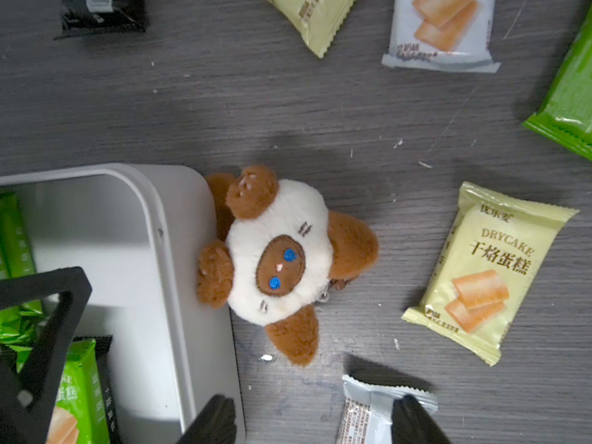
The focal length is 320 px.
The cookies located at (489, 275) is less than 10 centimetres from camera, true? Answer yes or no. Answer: No
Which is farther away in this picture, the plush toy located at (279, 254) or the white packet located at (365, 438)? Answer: The white packet
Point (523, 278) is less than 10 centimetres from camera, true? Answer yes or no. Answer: No
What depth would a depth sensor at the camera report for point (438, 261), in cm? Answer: 16.9 centimetres
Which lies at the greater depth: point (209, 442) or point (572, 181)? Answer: Point (572, 181)
